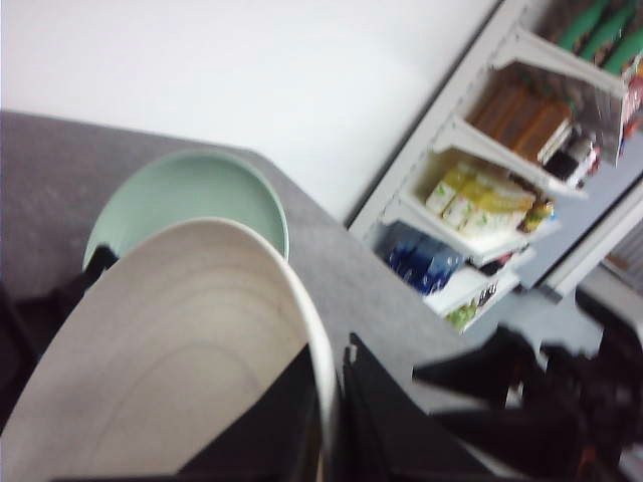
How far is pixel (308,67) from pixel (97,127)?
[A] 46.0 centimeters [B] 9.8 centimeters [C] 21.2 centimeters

A

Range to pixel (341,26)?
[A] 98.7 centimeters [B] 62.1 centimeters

A

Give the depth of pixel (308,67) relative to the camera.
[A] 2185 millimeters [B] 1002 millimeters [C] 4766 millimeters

B

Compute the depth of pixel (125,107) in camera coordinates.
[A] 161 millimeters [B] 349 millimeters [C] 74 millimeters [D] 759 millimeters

D

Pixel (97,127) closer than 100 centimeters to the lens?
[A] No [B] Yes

B

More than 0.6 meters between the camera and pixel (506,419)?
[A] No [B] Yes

A

